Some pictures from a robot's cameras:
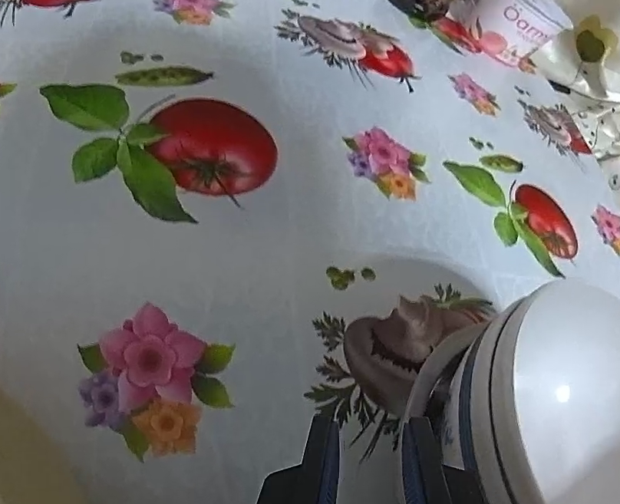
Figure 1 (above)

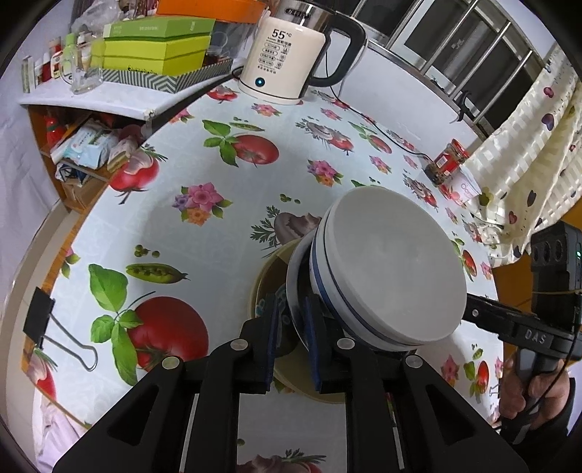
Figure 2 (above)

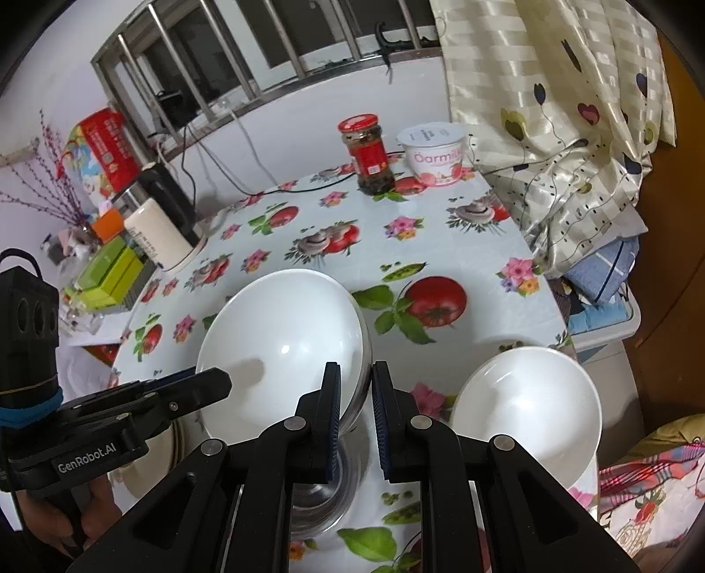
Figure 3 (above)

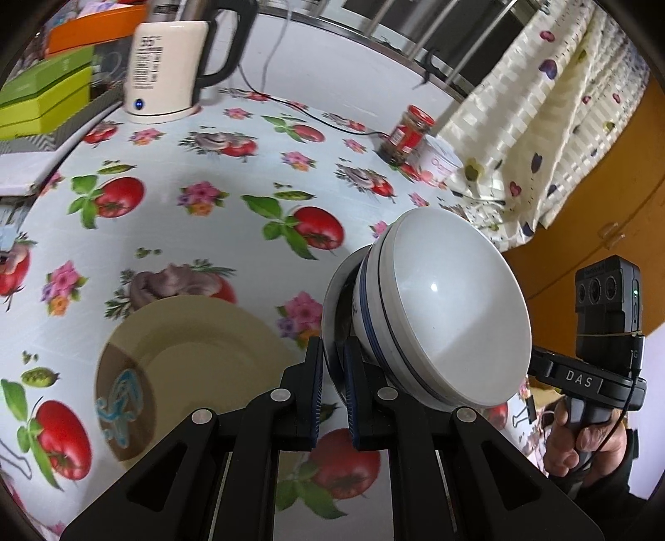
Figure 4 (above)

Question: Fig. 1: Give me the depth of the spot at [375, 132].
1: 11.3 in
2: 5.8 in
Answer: 1

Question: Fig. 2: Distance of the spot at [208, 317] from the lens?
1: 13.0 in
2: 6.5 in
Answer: 2

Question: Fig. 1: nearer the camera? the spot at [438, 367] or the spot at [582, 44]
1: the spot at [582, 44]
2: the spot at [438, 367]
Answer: 2

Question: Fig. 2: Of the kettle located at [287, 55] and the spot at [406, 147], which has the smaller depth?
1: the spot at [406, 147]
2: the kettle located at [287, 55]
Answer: 2

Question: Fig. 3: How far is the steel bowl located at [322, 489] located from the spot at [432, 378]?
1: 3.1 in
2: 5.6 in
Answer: 2

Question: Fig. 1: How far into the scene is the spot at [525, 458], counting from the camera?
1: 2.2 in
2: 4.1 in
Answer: 2

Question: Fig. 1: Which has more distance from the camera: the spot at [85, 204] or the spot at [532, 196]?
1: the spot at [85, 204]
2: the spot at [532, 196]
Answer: 2

